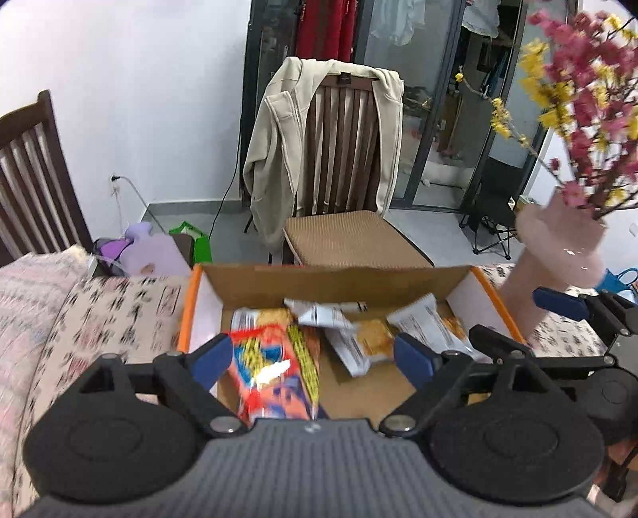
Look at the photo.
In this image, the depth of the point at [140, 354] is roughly 25.8 cm.
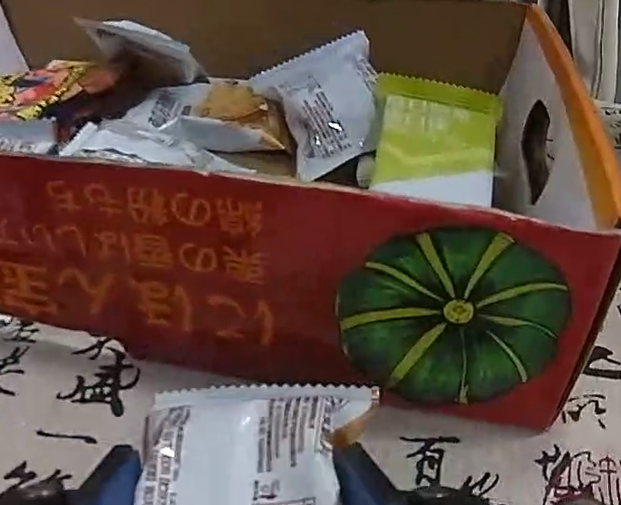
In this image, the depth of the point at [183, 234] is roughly 16.2 cm.
